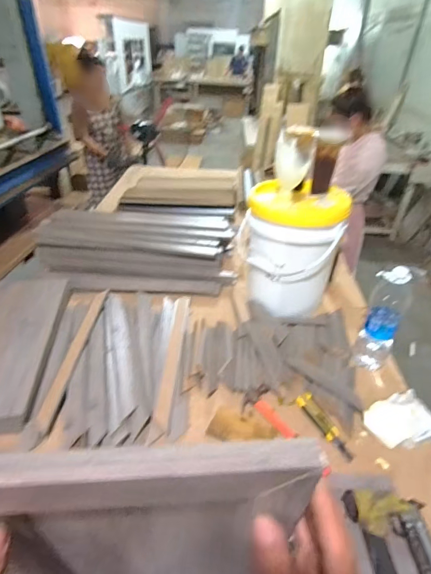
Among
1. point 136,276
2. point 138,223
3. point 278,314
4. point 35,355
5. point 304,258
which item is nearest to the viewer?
point 35,355

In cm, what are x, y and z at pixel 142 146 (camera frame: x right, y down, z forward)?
(-52.4, -100.9, 242.4)

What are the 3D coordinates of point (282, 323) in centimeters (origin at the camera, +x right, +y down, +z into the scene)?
(20.7, 11.4, 104.7)

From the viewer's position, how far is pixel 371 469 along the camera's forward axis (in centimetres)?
73.5

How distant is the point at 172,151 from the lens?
2.528 m

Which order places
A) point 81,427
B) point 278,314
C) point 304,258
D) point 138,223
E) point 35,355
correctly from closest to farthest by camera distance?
1. point 81,427
2. point 35,355
3. point 304,258
4. point 278,314
5. point 138,223

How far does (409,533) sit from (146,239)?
44.41 inches

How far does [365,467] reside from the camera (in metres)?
0.738

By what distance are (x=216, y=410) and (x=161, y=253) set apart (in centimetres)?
65.7

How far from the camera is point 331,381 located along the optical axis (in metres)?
0.889

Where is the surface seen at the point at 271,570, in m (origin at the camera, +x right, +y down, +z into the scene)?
(0.035, 0.180, 0.214)

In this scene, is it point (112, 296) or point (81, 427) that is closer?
point (81, 427)

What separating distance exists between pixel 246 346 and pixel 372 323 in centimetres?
34.0

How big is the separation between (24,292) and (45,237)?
24.0 cm

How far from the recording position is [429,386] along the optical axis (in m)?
2.038

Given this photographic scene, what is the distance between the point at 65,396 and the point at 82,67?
7.762ft

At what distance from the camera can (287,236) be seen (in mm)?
968

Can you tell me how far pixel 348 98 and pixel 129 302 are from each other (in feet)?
4.182

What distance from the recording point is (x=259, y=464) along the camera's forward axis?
19.3 centimetres

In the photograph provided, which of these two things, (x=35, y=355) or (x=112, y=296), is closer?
(x=35, y=355)

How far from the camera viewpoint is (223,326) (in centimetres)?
105.2

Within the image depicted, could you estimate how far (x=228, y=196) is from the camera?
1.870 m
